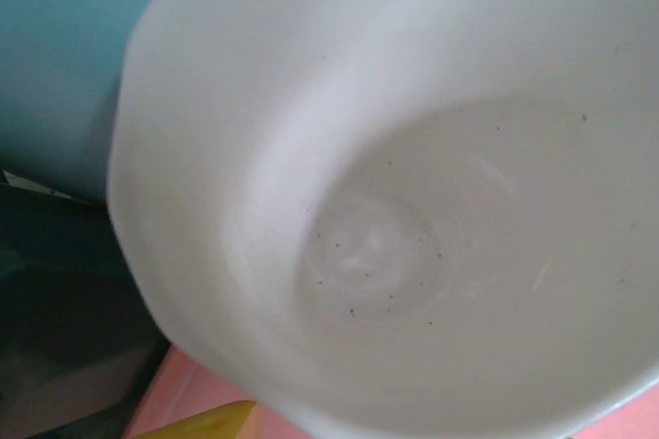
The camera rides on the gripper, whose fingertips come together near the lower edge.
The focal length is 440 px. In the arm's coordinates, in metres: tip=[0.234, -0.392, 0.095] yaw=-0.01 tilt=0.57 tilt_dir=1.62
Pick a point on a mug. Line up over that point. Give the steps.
Mug: at (401, 205)
Going straight down, the gripper lands at: (341, 419)
Offset right in the picture ≈ 0.017 m
Offset up in the picture ≈ 0.052 m
Picture right, in the arm's axes = (cos(yaw), sin(yaw)) = (cos(-0.01), sin(-0.01)) = (1.000, -0.010)
Picture up, in the arm's axes = (-sin(yaw), cos(yaw)) = (0.010, 1.000)
Move = offset right × picture right + offset up × picture up = 0.017 × (1.000, -0.010) + 0.052 × (0.010, 1.000) = (0.018, 0.052) m
Goal = tip + move = (0.234, -0.392) + (0.018, 0.052) = (0.252, -0.340) m
Length of the move = √(0.018² + 0.052²) = 0.055 m
Lined up to begin with (within 0.02 m)? 0.055 ≥ 0.02, so no
